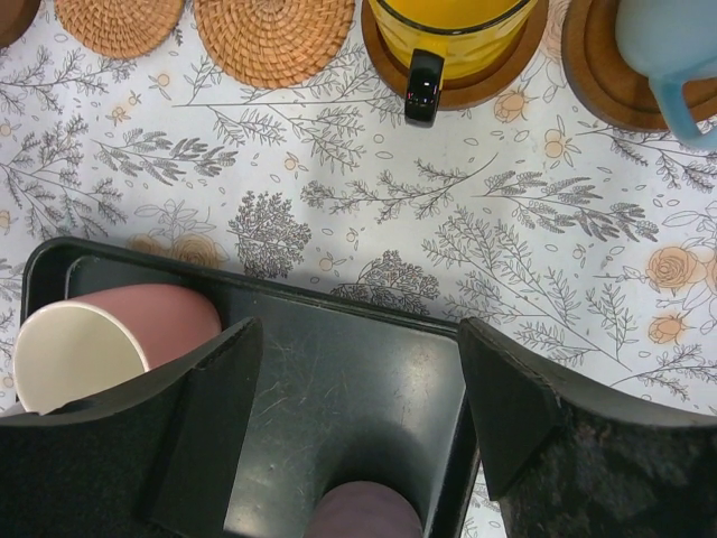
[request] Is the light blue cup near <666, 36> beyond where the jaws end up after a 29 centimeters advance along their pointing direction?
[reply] nope
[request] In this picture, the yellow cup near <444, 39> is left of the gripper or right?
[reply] right
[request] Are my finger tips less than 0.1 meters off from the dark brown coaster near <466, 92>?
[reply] nope
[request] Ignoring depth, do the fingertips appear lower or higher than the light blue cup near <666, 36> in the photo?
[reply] lower
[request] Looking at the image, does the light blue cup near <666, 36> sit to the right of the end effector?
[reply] yep
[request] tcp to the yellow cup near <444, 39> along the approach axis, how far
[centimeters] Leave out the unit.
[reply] 11.5
